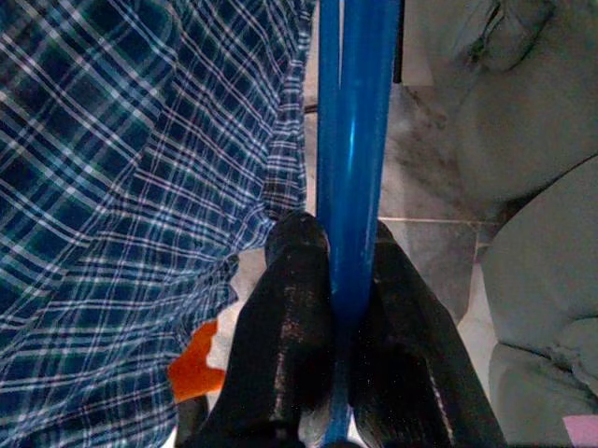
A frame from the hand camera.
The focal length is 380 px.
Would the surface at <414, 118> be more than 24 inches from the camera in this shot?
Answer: Yes.
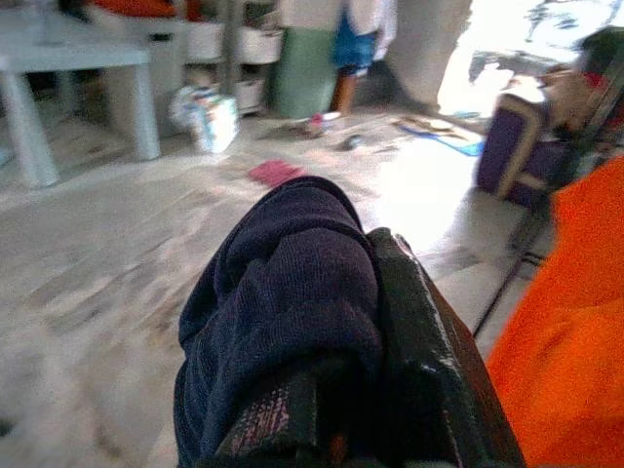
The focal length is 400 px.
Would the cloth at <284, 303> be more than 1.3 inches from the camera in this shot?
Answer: Yes.
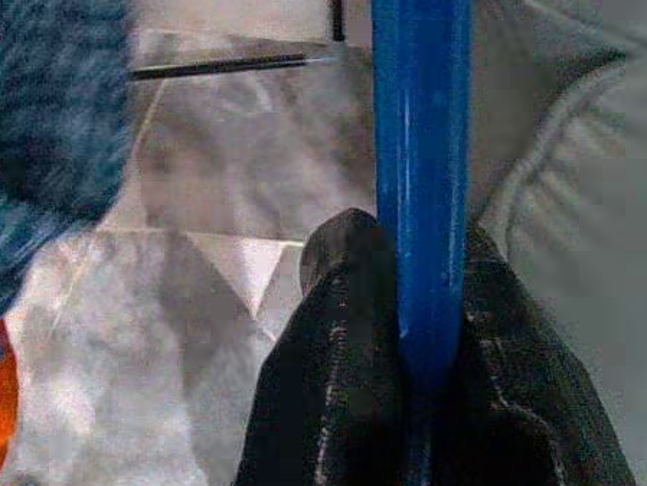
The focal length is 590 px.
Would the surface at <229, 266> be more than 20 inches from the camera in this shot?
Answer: Yes.
